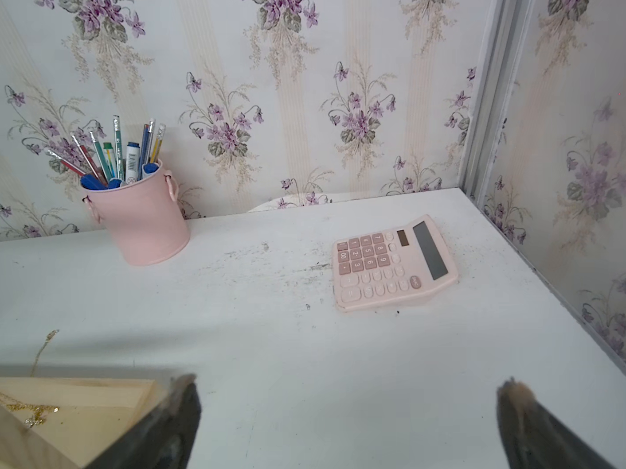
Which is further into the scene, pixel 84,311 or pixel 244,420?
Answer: pixel 84,311
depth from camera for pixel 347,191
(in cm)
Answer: approx. 56.6 centimetres
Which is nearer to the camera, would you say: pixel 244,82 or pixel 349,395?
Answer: pixel 349,395
